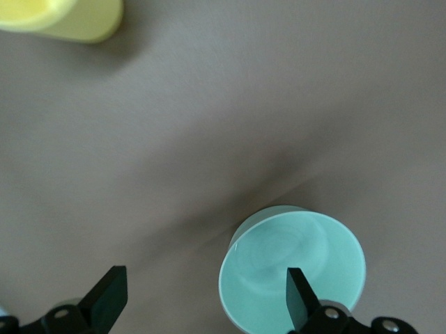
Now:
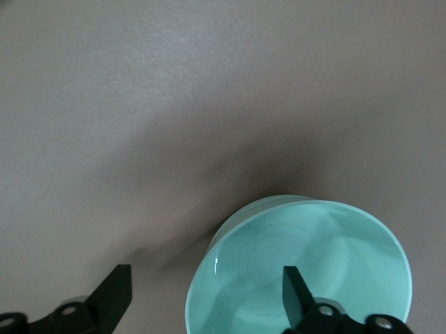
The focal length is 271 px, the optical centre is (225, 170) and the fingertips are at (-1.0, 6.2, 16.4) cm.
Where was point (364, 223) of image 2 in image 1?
[340, 229]
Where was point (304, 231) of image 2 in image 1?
[298, 231]
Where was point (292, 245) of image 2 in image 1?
[289, 240]
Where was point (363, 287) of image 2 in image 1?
[336, 274]
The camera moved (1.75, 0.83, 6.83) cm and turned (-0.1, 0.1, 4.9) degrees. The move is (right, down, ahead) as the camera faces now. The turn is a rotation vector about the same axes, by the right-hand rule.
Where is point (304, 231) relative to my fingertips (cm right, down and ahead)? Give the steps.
Match in image 1: (298, 231)
Lens distortion: small
Corrected for the turn = (298, 231) rotated by (0.1, -0.1, -4.9) degrees = (302, 224)
Shift in y = 224 - 231 = -7 px, too small to triangulate
Depth ≈ 18.6 cm
Right of the camera = (x - centre x) · depth / focal length = (304 - 225) · 18.6 / 271 = 5.4 cm
Down from the camera = (y - centre y) · depth / focal length = (231 - 170) · 18.6 / 271 = 4.2 cm
Offset = (right, down, depth) - fingertips = (5.4, 4.2, 18.6) - (-1.0, 6.2, 16.4) = (6.4, -2.0, 2.2) cm
Would the fingertips close on that exact spot? no
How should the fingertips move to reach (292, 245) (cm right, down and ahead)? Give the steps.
Match in image 1: (289, 240)
Lens distortion: small
Corrected for the turn = (289, 240) rotated by (0.1, -0.1, -4.9) degrees = (294, 234)
Shift in y = 234 - 245 = -11 px
Pixels from centre = 234 - 170 = 64 px
Depth = (focal length · move down - pixels from centre · move ahead) / shift = (271 · 0.83 - 64 · 6.83) / (-11) = (224.93 - 437.12) / (-11) = -212.19 / (-11) = 19.3 cm
Right of the camera = (x - centre x) · depth / focal length = (292 - 225) · 19.3 / 271 = 4.8 cm
Down from the camera = (y - centre y) · depth / focal length = (245 - 170) · 19.3 / 271 = 5.3 cm
Offset = (right, down, depth) - fingertips = (4.8, 5.3, 19.3) - (-1.0, 6.2, 16.4) = (5.8, -0.9, 2.9) cm
Would the fingertips close on that exact spot? no
